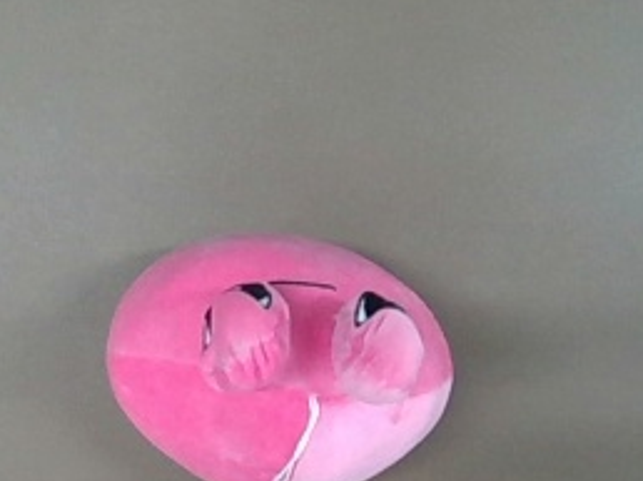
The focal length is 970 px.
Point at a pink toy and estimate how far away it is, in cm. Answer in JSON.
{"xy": [340, 400], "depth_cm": 48.1}
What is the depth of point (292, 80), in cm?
59.6
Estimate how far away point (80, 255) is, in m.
0.607
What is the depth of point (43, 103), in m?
0.598
